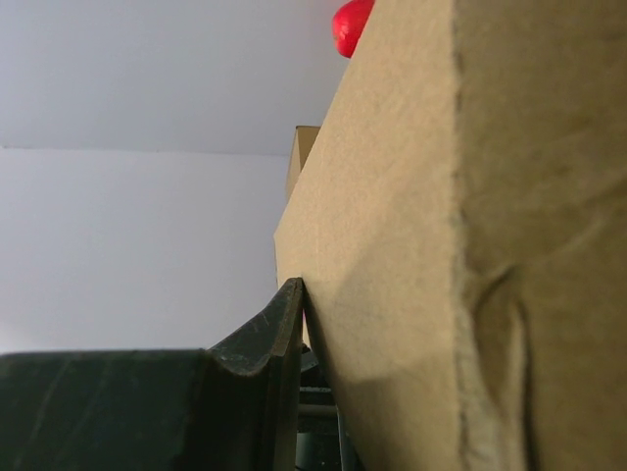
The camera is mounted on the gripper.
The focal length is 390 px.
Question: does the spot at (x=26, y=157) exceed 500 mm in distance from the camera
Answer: Yes

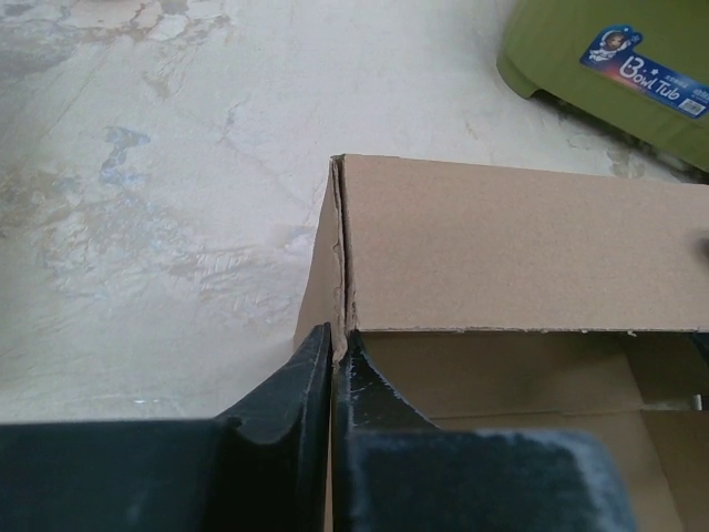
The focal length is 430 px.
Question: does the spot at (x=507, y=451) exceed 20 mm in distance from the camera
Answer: Yes

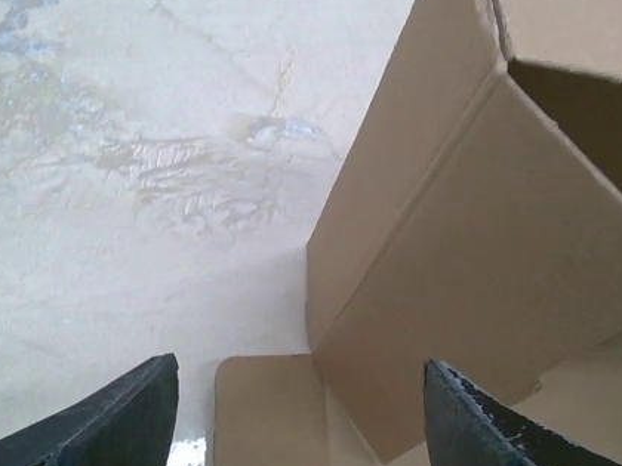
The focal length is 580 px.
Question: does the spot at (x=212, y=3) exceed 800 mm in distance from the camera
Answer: No

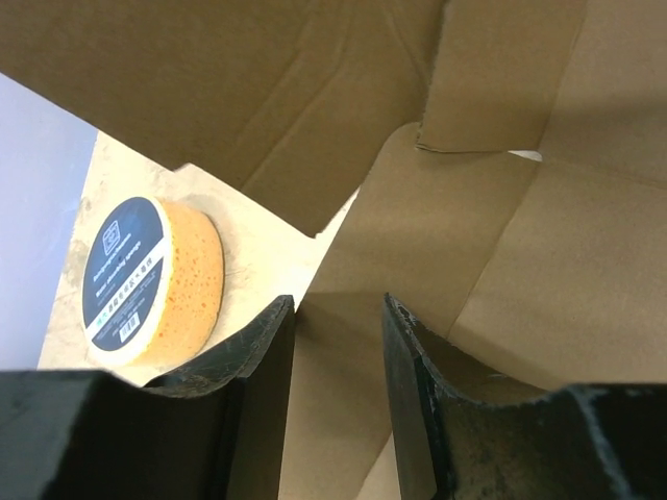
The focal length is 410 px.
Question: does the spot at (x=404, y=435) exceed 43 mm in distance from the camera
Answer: Yes

